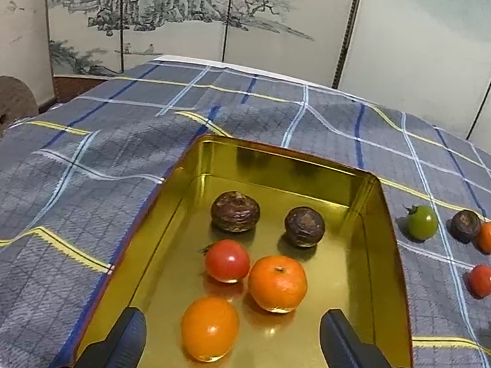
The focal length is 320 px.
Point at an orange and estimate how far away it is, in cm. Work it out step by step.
Location: (276, 281)
Edge pixels: (248, 284), (307, 284)
Span in the image = 307 - 248 = 59 px
Actual span ~ 3.9 cm
Distance from the camera = focal length * actual span / span in the image = 320 * 3.9 / 59 = 21.2 cm
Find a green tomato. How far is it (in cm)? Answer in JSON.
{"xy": [422, 222], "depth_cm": 27.2}
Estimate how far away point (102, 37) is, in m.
1.183
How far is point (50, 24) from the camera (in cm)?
117.8
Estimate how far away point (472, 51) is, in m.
0.621
